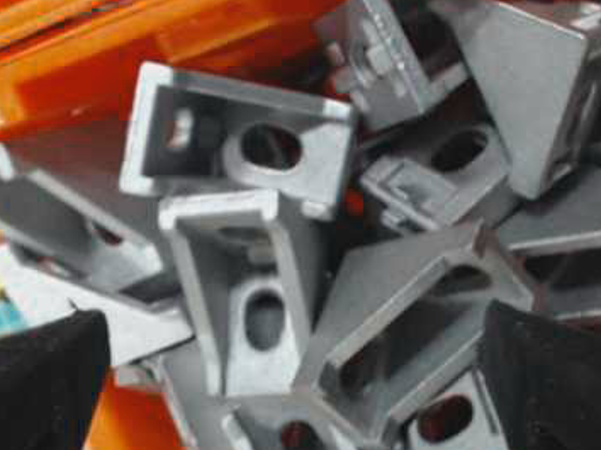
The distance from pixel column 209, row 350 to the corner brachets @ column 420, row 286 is four centimetres.
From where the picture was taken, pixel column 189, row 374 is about nineteen centimetres away.
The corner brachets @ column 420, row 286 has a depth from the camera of seventeen centimetres.
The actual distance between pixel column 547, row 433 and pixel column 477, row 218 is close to six centimetres.
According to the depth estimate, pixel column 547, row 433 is thirteen centimetres from the camera.
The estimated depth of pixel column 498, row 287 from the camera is eighteen centimetres.
